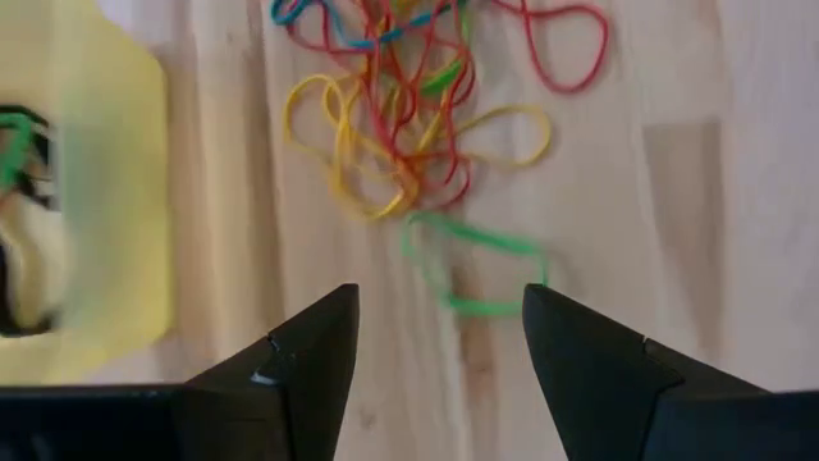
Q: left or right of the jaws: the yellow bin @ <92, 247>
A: To line up with the yellow bin @ <92, 247>, the gripper must shift left.
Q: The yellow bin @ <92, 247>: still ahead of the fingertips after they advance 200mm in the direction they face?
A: no
